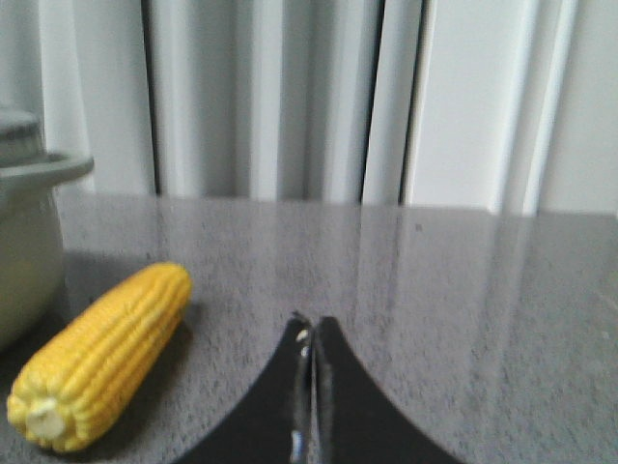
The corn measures 48 mm across.
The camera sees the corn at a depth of 213 mm.
